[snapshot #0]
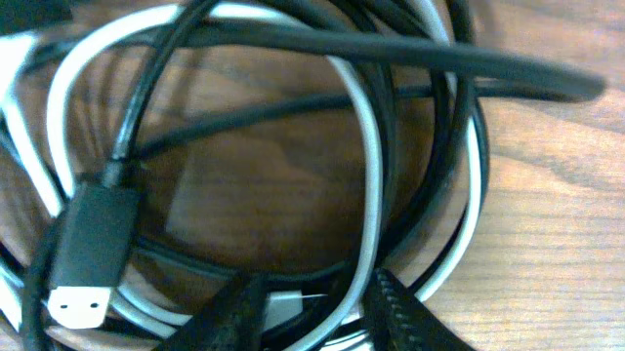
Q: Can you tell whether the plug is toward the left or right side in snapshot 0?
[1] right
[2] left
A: 2
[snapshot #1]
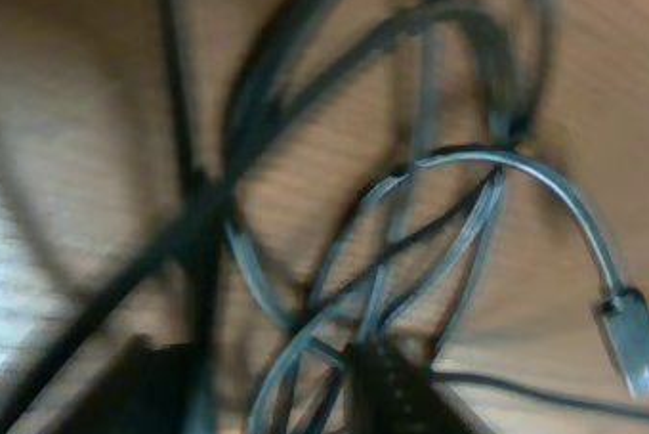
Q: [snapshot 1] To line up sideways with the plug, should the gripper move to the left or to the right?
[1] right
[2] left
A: 1
